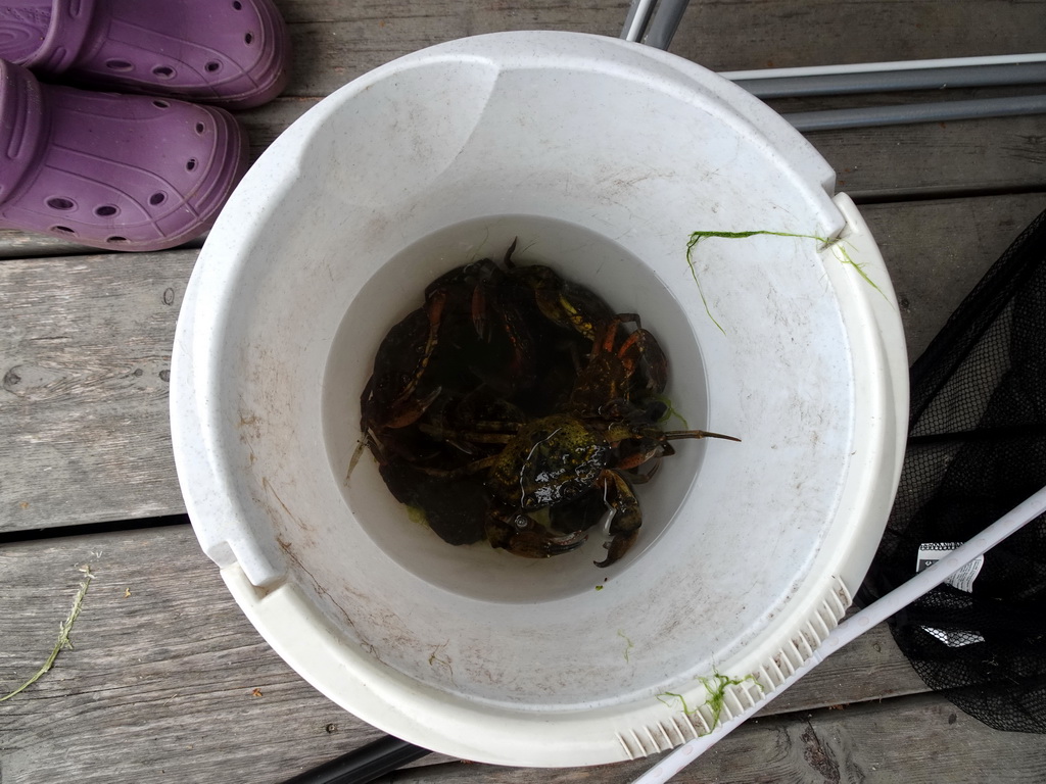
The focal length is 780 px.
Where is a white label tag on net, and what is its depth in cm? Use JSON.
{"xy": [955, 582], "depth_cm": 41.3}
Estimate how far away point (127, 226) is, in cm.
42.0
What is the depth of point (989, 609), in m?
0.39
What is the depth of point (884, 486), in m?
0.29
